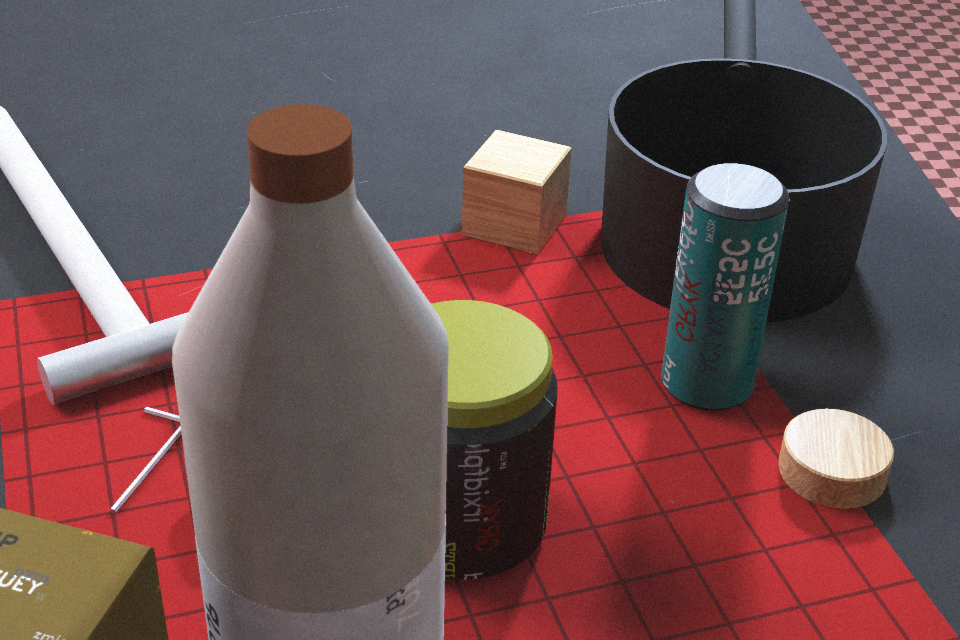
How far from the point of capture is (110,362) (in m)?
0.776

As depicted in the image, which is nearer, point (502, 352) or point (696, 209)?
point (502, 352)

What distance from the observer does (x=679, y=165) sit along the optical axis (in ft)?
3.188

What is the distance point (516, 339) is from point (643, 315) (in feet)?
0.735

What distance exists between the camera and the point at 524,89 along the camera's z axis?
1.094 m

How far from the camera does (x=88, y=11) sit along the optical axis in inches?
46.68

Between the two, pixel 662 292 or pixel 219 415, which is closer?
pixel 219 415

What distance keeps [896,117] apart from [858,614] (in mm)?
2224

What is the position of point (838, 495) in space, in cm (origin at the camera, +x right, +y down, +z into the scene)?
(18.5, 9.0, 72.3)

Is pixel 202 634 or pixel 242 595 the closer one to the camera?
pixel 242 595

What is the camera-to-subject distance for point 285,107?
16.25 inches

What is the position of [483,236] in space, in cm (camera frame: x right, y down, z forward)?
(0.2, -5.5, 91.7)

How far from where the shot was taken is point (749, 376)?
779 millimetres

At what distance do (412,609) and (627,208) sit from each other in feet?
1.394

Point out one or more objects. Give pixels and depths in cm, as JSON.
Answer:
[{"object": "can", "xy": [723, 284], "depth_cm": 73.3}, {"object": "bottle", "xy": [314, 409], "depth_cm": 41.4}]

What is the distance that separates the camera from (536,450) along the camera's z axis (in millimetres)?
646

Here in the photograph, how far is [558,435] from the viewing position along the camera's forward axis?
30.27 inches

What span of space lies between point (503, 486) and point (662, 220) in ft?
0.831
